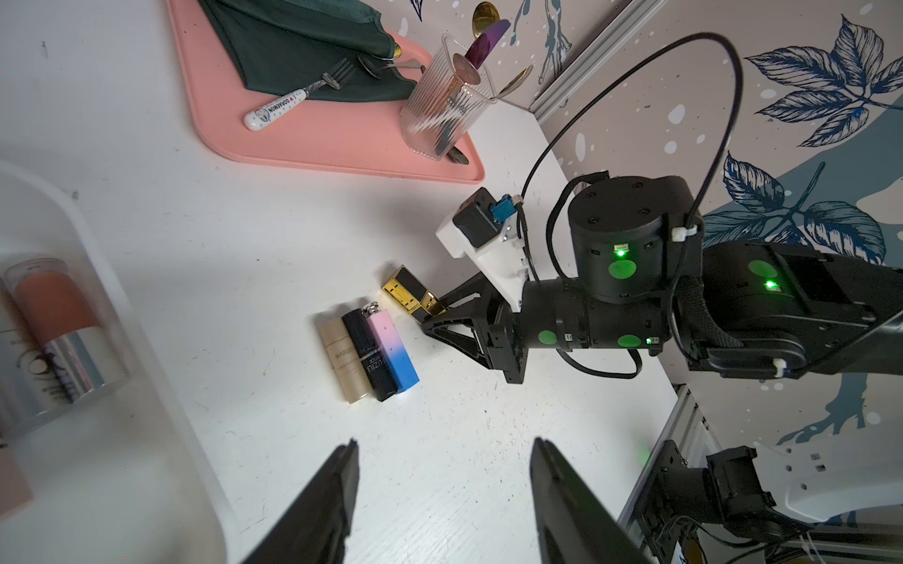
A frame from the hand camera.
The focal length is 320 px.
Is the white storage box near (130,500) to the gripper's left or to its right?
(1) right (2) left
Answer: (2) left
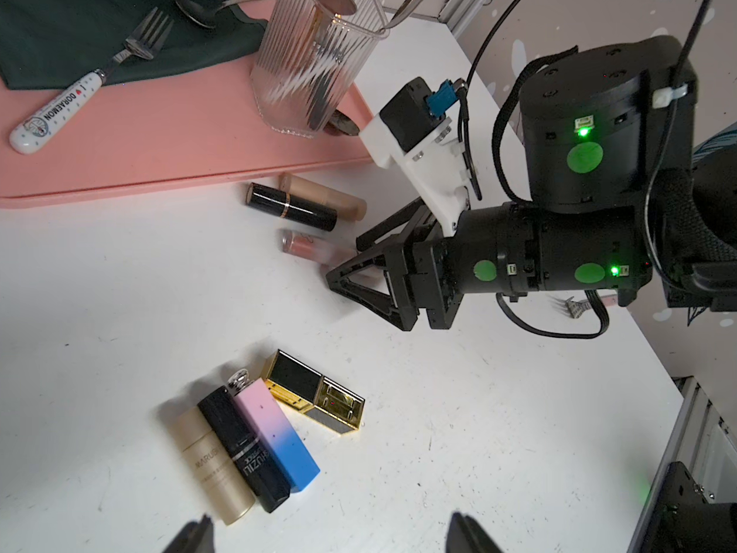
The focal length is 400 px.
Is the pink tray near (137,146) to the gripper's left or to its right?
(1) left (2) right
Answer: (1) left
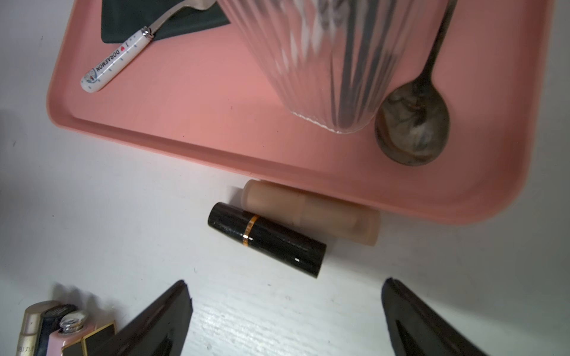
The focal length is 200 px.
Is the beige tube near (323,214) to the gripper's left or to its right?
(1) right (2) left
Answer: (1) right
